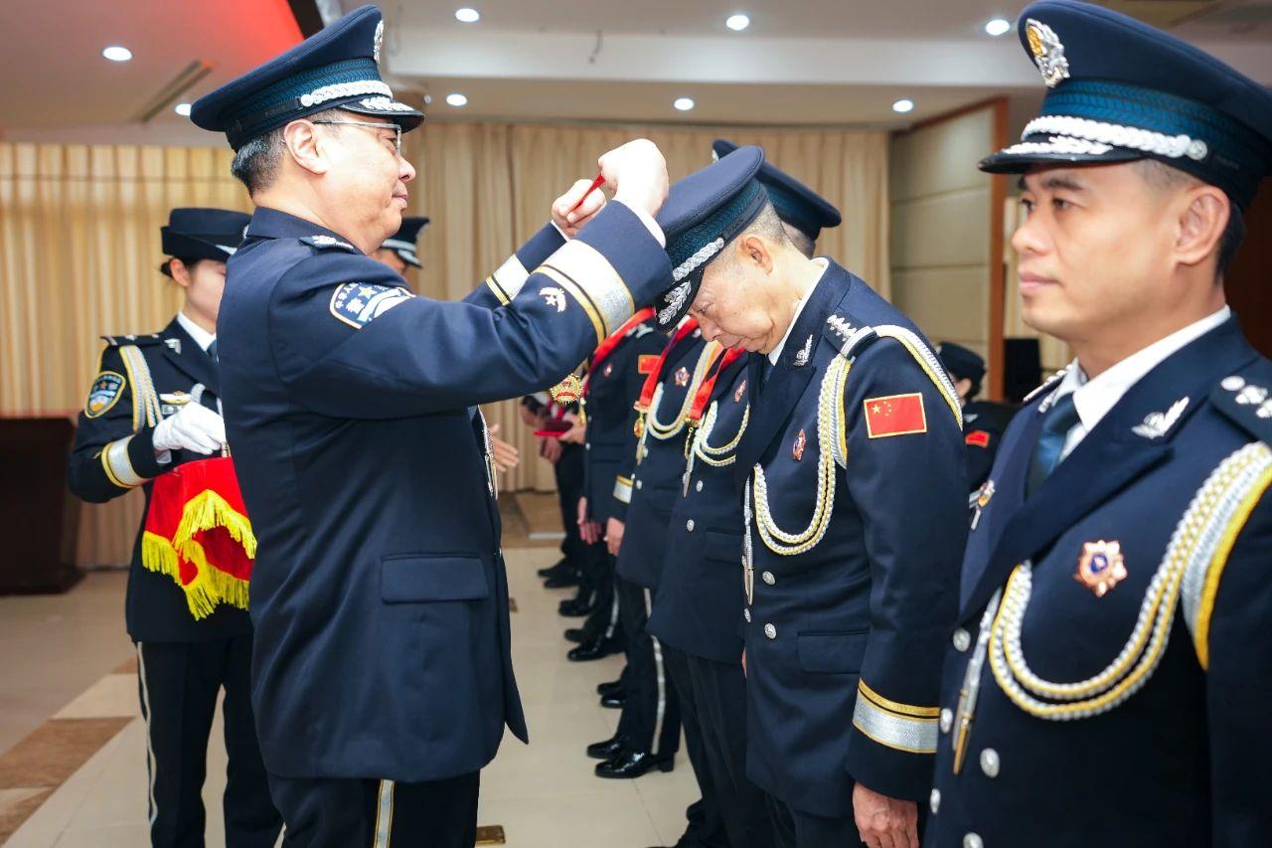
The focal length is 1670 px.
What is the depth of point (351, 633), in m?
2.174
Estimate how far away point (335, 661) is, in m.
2.178
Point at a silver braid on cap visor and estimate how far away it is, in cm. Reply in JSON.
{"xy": [1114, 137], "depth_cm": 180.6}
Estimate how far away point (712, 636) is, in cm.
283.4
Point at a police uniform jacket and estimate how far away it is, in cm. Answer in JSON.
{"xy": [392, 484], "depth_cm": 217.8}
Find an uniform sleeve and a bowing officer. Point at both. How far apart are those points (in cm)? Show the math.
Uniform sleeve: at (902, 562), depth ≈ 219.5 cm
Bowing officer: at (828, 515), depth ≈ 231.8 cm
Offset across the image ≈ 9.9 cm
Depth offset = 231.8 − 219.5 = 12.3 cm
Straight-line distance = √(offset across the image² + depth offset²) = √(9.9² + 12.3²) = 15.8 cm
